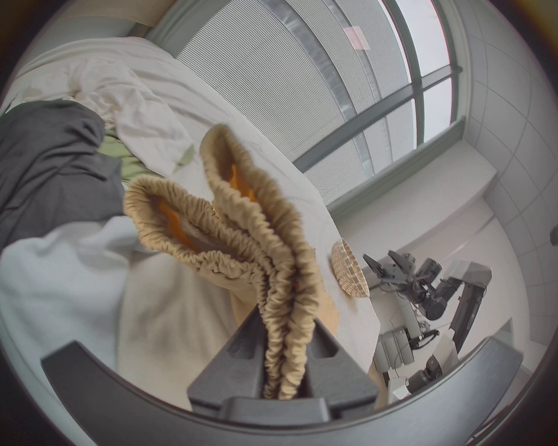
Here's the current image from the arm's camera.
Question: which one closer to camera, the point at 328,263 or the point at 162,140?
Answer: The point at 162,140

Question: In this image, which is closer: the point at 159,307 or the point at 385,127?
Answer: The point at 159,307

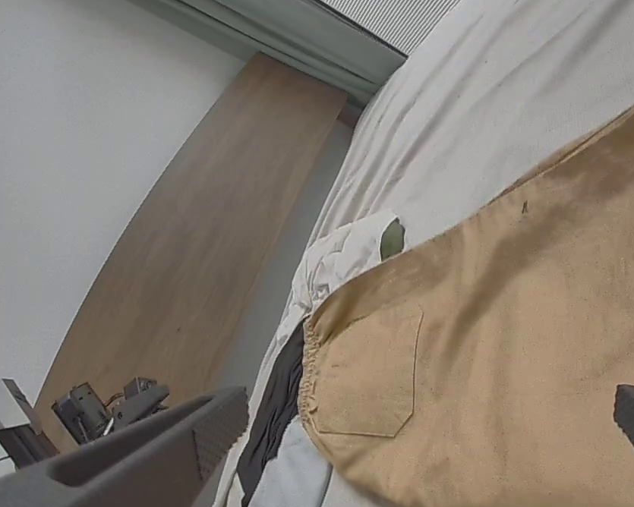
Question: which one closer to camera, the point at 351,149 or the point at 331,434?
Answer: The point at 331,434

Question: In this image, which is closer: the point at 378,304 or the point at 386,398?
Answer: The point at 386,398

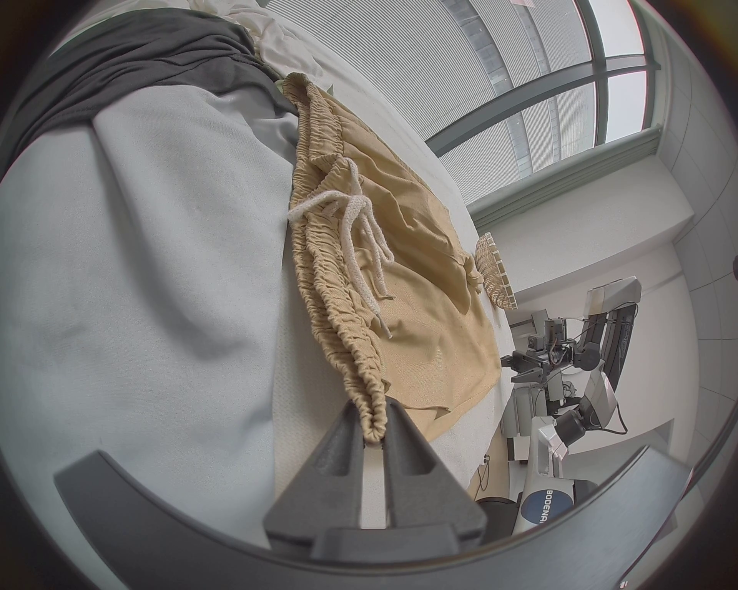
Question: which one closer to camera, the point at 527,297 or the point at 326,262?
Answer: The point at 326,262

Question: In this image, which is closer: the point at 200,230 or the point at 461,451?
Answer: The point at 200,230

